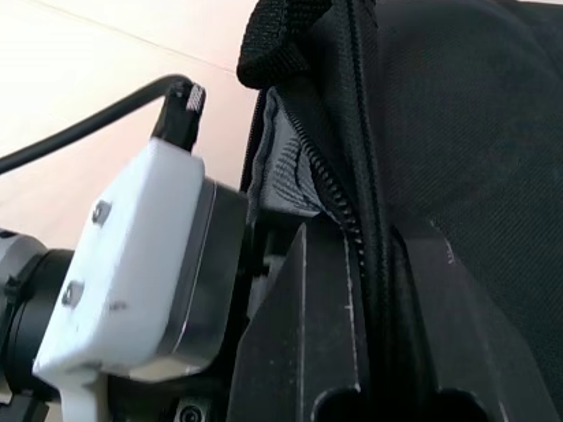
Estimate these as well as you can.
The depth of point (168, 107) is 16 cm.
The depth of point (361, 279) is 7 cm.
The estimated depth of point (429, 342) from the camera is 6 cm.
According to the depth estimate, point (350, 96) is 8 cm from the camera.
